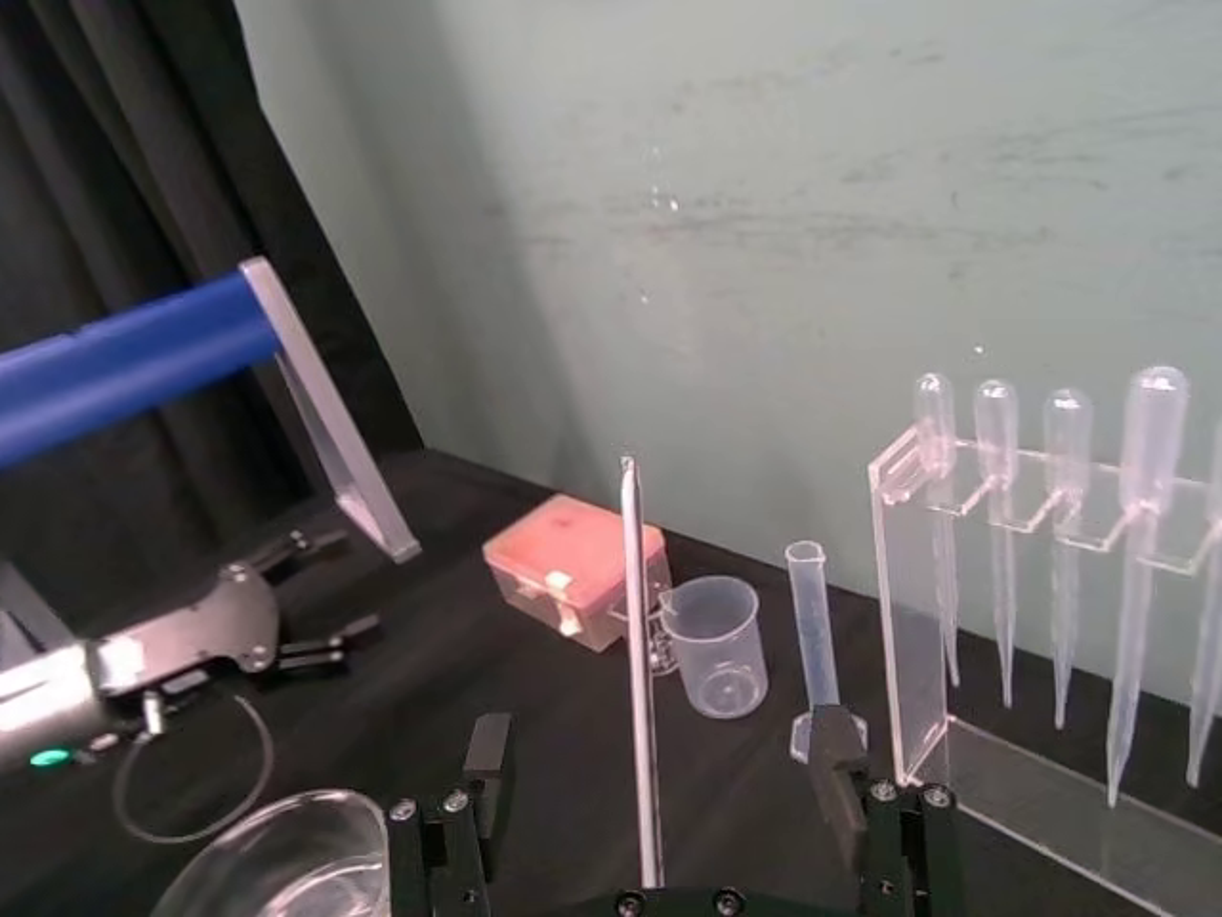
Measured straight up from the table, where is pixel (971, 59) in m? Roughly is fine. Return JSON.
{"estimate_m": 0.29}
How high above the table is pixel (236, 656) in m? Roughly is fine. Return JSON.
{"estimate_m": 0.11}
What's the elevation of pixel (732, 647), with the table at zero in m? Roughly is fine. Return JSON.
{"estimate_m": 0.06}
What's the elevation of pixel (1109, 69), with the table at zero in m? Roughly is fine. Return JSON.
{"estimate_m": 0.26}
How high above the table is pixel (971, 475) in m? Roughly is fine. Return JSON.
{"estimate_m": 0.18}
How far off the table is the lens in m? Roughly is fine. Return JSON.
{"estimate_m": 0.35}
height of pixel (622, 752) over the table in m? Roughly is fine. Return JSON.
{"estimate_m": 0.00}
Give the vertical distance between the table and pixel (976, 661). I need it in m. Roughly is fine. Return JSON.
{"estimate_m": 0.00}
